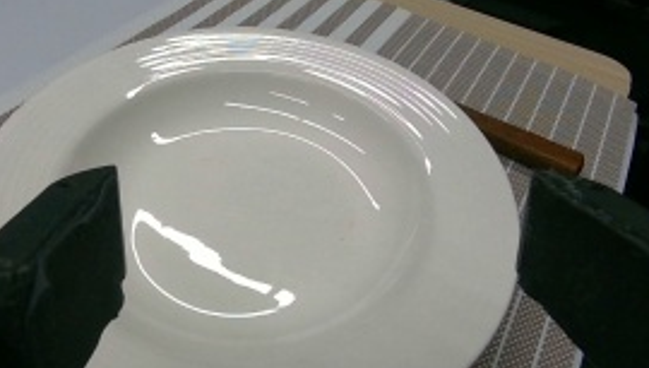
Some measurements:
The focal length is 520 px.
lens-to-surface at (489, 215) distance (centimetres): 20.7
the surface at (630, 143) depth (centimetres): 30.8
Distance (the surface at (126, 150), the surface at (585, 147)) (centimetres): 24.2
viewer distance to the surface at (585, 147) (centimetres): 29.9
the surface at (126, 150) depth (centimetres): 23.3
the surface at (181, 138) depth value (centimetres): 24.9
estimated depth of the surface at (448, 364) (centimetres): 16.2
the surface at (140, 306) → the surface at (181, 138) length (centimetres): 9.1
